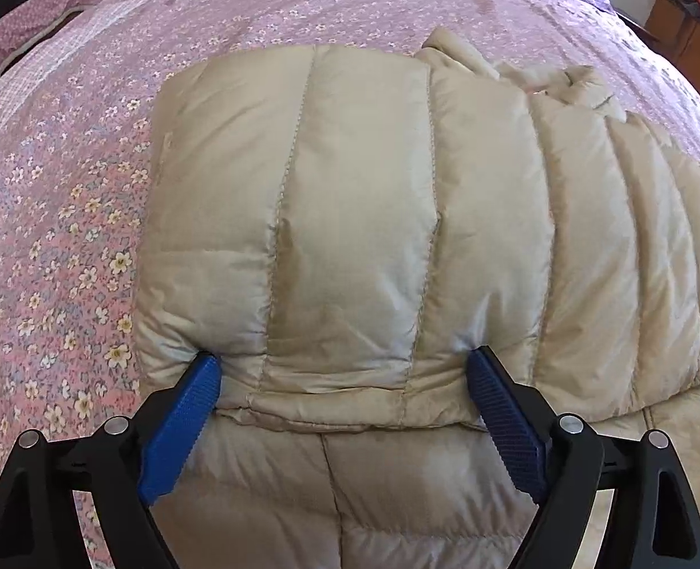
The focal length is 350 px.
pink floral bedspread in frame = yes
